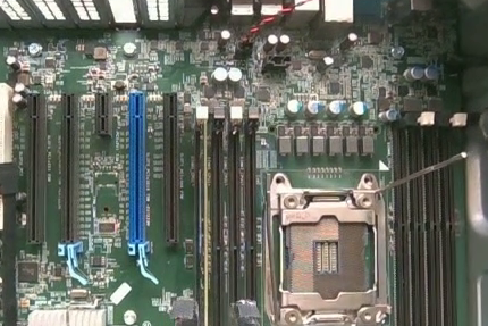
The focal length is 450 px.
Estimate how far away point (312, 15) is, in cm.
26.7
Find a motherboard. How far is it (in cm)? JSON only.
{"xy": [103, 182], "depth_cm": 27.7}
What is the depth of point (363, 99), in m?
0.286
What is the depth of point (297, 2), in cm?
25.8
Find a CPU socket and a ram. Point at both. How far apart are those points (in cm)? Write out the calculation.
CPU socket: at (327, 255), depth: about 27.8 cm
Ram: at (204, 239), depth: about 27.4 cm
Offset across the image: about 7.7 cm
Depth offset = 27.8 - 27.4 = 0.4 cm
Distance = sqrt(offset across the image^2 + depth offset^2) = sqrt(7.7^2 + 0.4^2) = 7.7 cm
